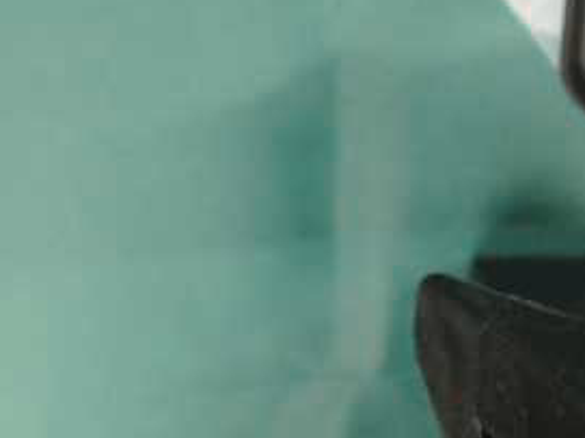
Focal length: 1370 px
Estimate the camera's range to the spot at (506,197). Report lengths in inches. 15.6 in
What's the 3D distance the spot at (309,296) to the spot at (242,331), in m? 0.022 m
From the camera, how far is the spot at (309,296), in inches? 15.9 in
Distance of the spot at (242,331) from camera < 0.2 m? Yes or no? No
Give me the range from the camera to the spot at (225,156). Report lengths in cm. 37.7 cm
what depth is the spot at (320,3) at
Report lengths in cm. 36.1 cm
